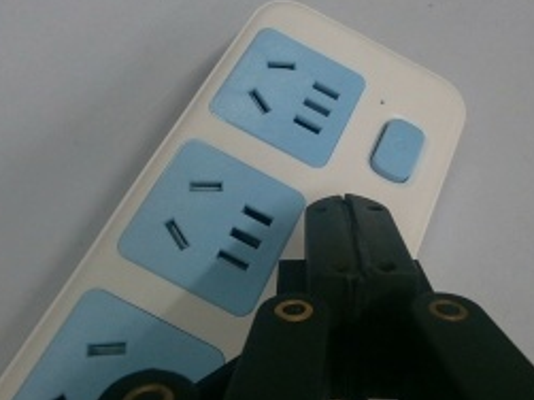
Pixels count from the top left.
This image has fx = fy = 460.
### I'm trying to figure out the layout here. Is the white power strip on the left or the right of the small blue switch button in the photo?
left

### In the camera image, is the white power strip up or down from the small blue switch button?
down

### Is the small blue switch button too big across to fit between gripper fingers set to 3 centimeters?
No

